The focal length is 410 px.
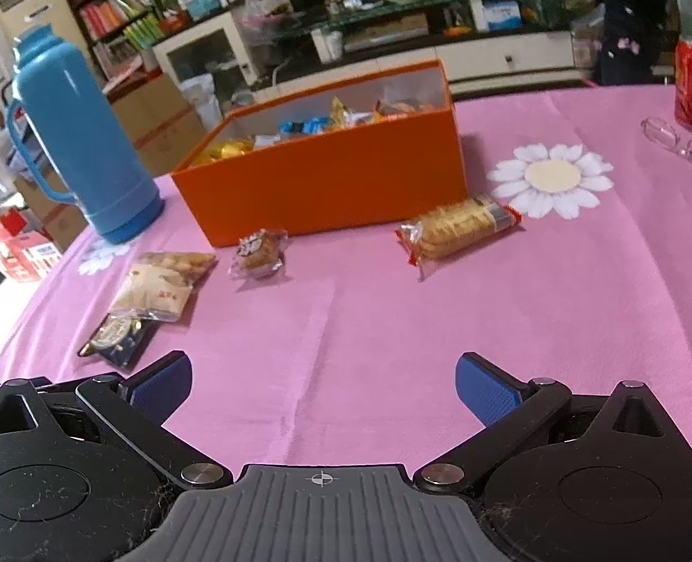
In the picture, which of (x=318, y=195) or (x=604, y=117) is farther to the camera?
(x=604, y=117)

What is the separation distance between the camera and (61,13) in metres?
1.622

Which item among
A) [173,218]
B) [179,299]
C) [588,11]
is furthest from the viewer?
[588,11]

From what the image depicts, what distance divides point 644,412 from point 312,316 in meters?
0.272

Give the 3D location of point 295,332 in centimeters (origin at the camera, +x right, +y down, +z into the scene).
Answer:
(-4.0, 4.0, 31.8)

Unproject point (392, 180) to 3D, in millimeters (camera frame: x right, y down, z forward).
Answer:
(41, -88, 349)

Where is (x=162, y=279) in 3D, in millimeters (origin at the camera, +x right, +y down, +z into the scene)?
(-176, 0, 365)

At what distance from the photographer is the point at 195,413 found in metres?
0.282

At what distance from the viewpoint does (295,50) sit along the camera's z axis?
163.2cm

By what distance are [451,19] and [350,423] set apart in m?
1.681

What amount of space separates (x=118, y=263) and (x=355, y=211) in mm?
355

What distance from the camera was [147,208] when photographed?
1.838 feet

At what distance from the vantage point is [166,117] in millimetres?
1531

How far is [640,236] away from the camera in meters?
0.272

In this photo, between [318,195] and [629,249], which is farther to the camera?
[318,195]

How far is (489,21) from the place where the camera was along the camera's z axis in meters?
1.270

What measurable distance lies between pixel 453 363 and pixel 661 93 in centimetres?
54.6

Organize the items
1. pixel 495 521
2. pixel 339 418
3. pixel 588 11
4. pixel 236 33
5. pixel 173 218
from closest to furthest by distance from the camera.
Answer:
pixel 495 521 → pixel 339 418 → pixel 173 218 → pixel 588 11 → pixel 236 33

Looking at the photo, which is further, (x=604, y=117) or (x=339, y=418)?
(x=604, y=117)

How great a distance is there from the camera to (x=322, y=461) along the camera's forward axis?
0.230 m

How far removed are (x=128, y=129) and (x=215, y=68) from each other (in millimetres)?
584

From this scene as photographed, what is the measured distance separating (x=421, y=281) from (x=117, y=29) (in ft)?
8.128

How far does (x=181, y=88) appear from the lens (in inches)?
66.81
